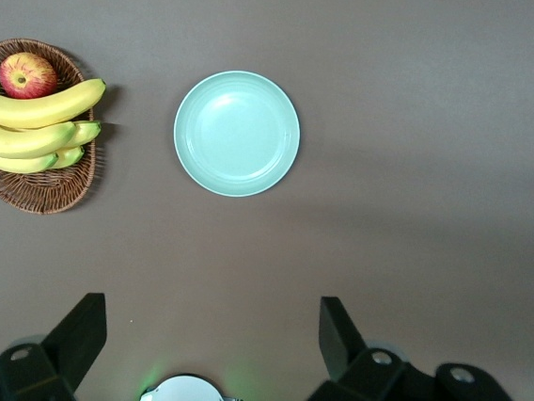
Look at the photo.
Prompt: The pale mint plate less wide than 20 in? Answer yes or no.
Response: yes

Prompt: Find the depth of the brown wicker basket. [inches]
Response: 25 in

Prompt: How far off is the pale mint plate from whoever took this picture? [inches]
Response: 23 in

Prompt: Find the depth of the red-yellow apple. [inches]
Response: 21 in

